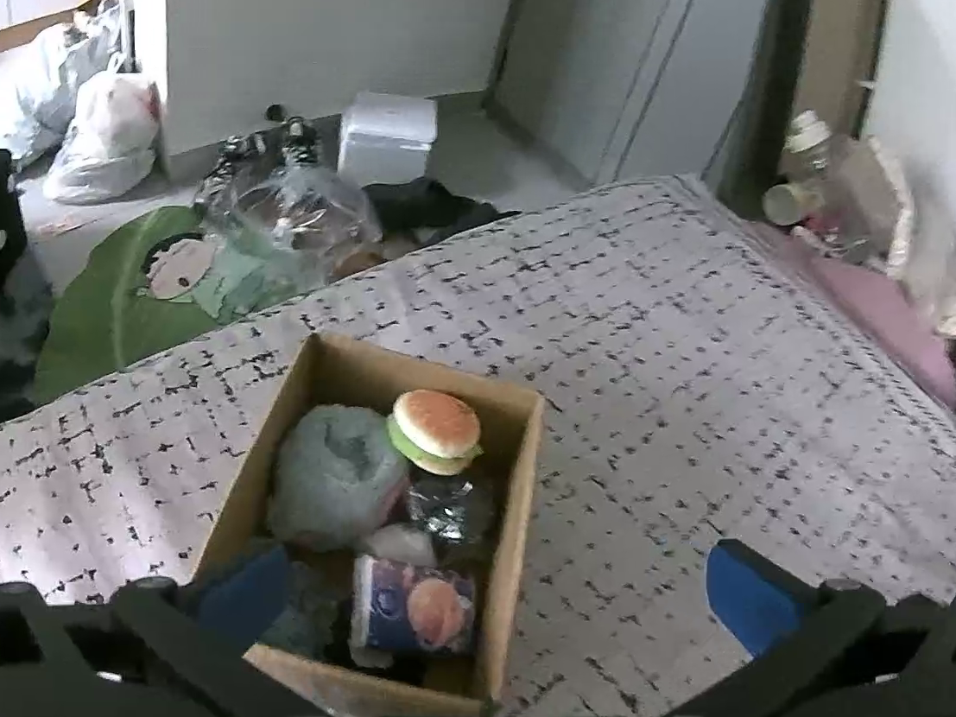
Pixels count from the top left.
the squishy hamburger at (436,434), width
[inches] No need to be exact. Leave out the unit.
2
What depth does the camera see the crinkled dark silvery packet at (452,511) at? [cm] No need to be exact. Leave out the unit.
37
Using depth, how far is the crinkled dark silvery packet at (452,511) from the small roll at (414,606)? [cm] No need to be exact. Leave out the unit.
6
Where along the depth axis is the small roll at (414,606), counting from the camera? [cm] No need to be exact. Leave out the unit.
33
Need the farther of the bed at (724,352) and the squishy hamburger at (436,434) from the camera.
bed
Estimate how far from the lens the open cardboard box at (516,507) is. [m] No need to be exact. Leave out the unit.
0.35
